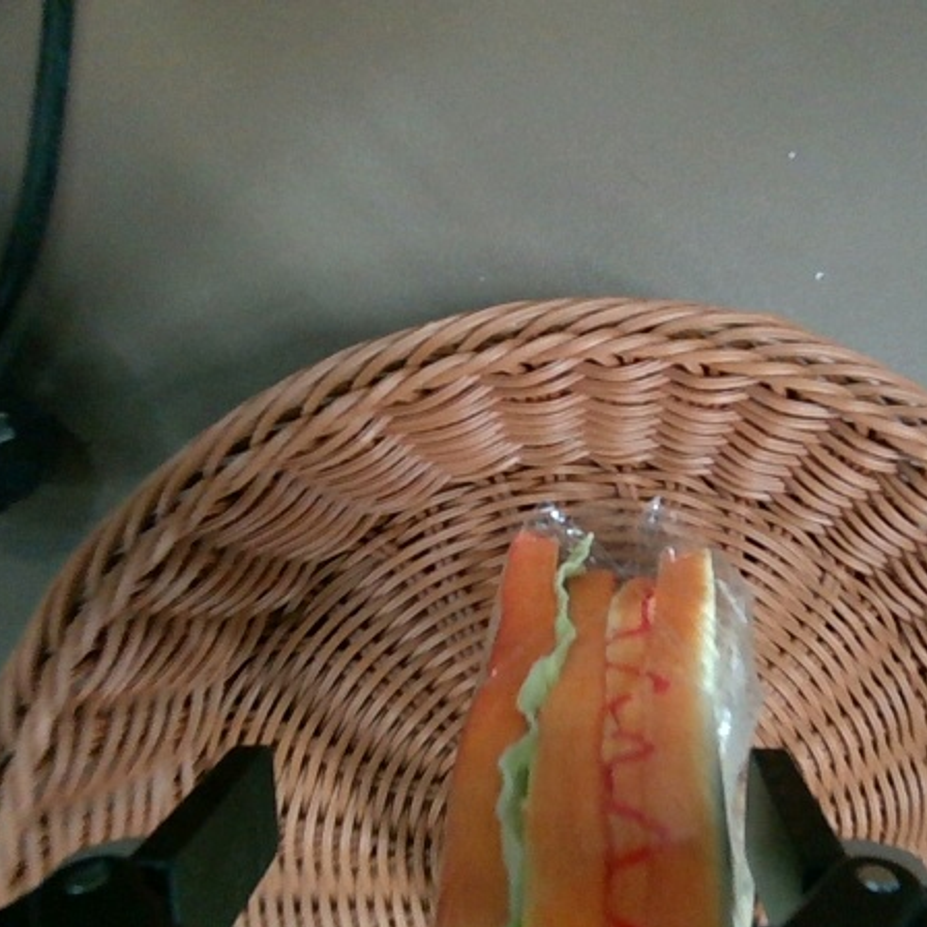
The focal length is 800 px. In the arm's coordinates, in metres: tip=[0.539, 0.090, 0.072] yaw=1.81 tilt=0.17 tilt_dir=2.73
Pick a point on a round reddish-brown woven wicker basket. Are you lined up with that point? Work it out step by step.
Round reddish-brown woven wicker basket: pixel (590, 518)
Going straight down, the gripper lands at: (517, 764)
Gap right in the picture ≈ 0.023 m
Gap up in the picture ≈ 0.047 m
Picture right, in the arm's axes = (cos(yaw), sin(yaw)) = (cos(1.81), sin(1.81)) = (-0.237, 0.972)
Picture up, in the arm's axes = (-sin(yaw), cos(yaw)) = (-0.972, -0.237)
Move = gap right * picture right + gap up * picture up = 0.023 * (-0.237, 0.972) + 0.047 * (-0.972, -0.237) = (-0.051, 0.011) m
Goal = tip + move = (0.539, 0.090) + (-0.051, 0.011) = (0.488, 0.101) m
Distance to move = sqrt((-0.051)^2 + 0.011^2) = 0.052 m
Lined up (within 0.02 m)? 0.052 >= 0.02, so no
